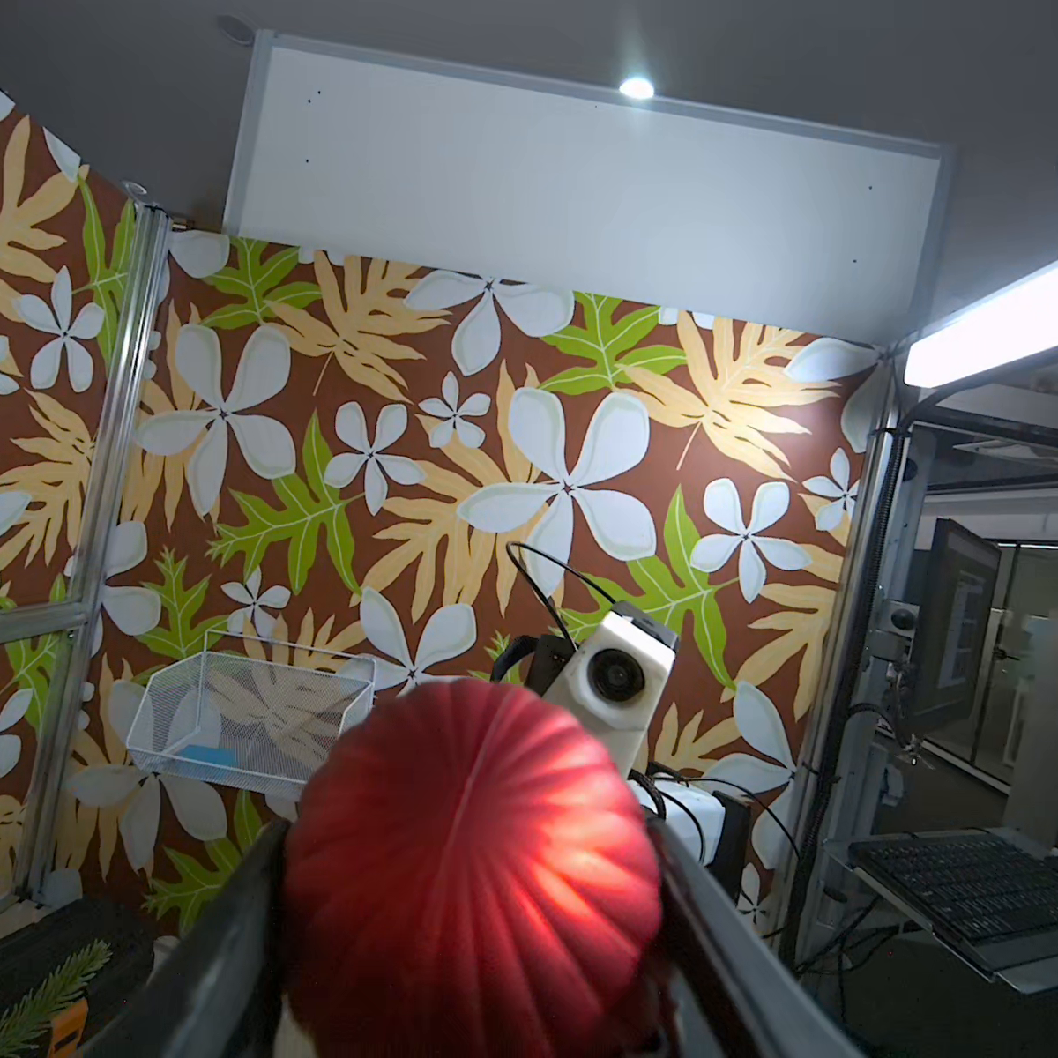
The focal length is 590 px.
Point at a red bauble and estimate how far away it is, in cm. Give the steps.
Position in the image: (473, 868)
Endpoints: (285, 869), (656, 865)
Size in the image = √((656 − 285)² + (869 − 865)²) = 371 px
Physical size ≈ 4.7 cm
Depth = focal length × physical size / size in the image = 590 × 4.7 / 371 = 7.5 cm
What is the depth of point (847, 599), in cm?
71.9
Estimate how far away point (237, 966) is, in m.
0.072
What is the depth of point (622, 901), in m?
0.072
